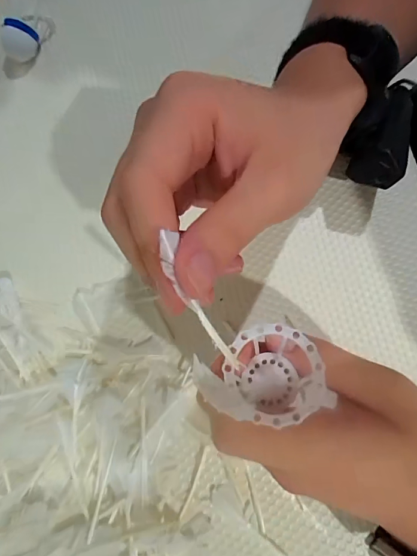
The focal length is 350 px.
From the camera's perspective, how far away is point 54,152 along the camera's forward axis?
278 millimetres

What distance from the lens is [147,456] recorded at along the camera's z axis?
23.6 centimetres

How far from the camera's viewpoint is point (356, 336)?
25.1cm

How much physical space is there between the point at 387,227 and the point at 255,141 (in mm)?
169

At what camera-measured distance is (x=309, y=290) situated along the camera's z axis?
10.23 inches

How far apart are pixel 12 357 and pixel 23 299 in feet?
0.140

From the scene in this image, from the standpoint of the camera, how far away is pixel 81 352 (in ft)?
0.838

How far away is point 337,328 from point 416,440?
10.4cm

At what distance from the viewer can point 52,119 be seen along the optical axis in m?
0.284

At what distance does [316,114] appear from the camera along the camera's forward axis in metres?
0.169

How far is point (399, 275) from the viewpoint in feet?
0.850

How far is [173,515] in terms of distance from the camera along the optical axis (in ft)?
0.770

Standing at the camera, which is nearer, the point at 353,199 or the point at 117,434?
the point at 117,434

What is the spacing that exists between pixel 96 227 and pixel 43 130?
91mm

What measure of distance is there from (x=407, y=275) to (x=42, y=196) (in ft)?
0.934

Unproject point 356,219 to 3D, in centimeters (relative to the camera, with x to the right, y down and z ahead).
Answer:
(11.3, -4.5, 26.8)

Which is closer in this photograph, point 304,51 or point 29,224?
point 304,51

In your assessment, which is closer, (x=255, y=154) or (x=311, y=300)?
(x=255, y=154)

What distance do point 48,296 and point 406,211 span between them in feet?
0.913

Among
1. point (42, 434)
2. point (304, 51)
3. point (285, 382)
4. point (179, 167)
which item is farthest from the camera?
point (42, 434)

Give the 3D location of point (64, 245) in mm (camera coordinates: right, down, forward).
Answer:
(-112, -26, 274)

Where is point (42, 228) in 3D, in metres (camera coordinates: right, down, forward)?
(-0.130, -0.039, 0.274)

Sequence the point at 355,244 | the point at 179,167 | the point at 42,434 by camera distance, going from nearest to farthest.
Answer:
the point at 179,167 < the point at 42,434 < the point at 355,244
